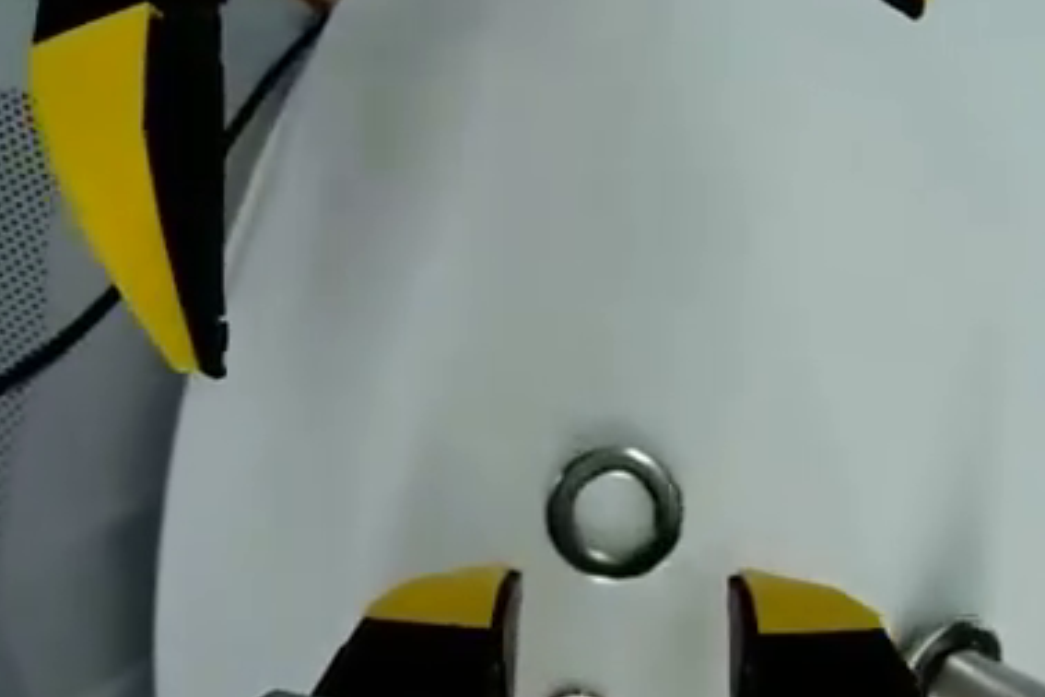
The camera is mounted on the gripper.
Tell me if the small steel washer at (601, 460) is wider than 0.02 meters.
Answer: Yep
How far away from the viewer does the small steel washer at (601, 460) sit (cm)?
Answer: 15.0 centimeters
